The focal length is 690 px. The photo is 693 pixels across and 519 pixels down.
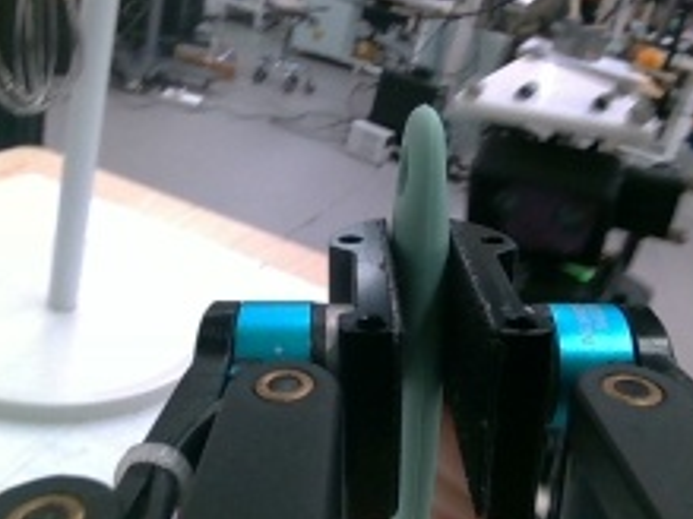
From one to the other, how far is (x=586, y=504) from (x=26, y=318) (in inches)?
16.80

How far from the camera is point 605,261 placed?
206 millimetres

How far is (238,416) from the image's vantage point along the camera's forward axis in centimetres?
6.5

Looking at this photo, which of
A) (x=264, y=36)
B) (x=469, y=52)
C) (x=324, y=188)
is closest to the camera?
(x=324, y=188)

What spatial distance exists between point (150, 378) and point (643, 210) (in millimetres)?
307

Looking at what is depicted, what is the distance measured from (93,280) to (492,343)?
1.498 feet

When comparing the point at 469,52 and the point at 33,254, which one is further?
the point at 469,52

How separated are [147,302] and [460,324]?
423 millimetres

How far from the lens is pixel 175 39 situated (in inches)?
142.05

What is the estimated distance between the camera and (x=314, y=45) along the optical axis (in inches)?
190.82

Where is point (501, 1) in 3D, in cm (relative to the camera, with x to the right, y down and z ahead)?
(77.7, -129.3, 340.2)

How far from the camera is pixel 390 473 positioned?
0.270 feet

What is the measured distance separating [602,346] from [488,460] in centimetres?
1.9

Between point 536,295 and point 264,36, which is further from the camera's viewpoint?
point 264,36

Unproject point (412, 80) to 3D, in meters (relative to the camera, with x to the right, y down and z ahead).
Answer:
(0.301, -0.810, 3.093)

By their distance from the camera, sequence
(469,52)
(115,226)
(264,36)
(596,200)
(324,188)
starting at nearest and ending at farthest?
(596,200) → (115,226) → (324,188) → (469,52) → (264,36)

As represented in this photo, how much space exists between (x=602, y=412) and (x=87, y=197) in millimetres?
404

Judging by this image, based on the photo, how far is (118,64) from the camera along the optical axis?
323.3 cm

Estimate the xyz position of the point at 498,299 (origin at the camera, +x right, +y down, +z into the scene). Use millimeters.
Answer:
(19, 5, 84)

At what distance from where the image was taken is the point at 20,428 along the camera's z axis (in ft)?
1.199

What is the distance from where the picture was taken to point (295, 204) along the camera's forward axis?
8.079ft

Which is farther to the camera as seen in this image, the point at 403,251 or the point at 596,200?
the point at 596,200

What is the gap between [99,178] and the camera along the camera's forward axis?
717 mm
